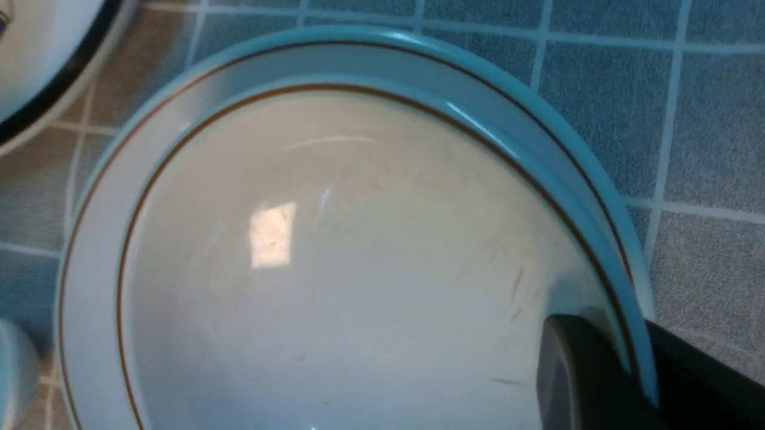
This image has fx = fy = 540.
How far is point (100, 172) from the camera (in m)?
0.174
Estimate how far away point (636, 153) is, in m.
0.158
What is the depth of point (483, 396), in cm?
13.5
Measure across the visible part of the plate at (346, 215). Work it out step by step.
Real size: about 16.4 cm
Edges: (75, 229), (611, 227)
Size in the image = sqrt((611 - 75)^2 + (229 - 227)^2) = 536 px
